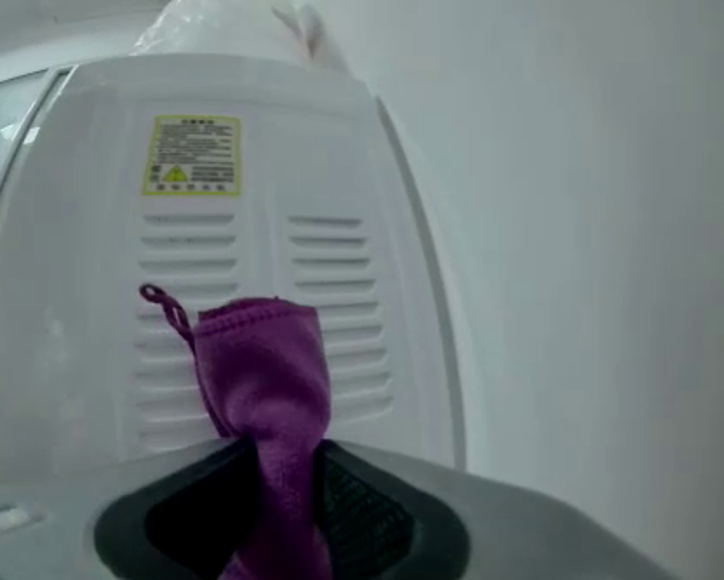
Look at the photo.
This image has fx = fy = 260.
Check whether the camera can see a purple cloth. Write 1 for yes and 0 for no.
1
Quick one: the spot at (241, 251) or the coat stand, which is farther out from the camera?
not in the image
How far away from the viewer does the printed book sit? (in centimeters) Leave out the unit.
not in frame
